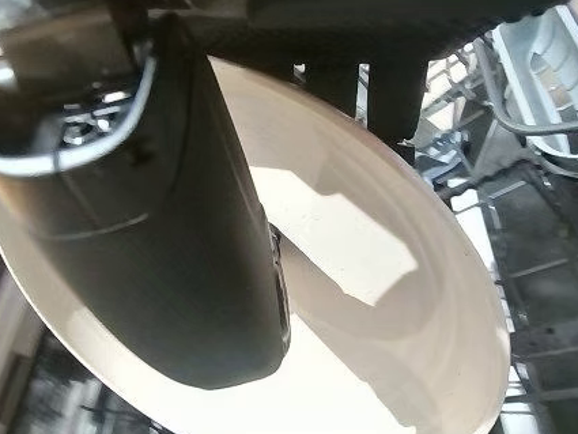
Operator: Distance from camera to the surface at (237, 278): does it exceed 0.03 metres?
Robot: Yes
Operator: Compute the depth of the surface at (431, 415) in camera coordinates.
Robot: 0.154 metres
Operator: What's the depth to the surface at (98, 353)?
Robot: 0.195 metres
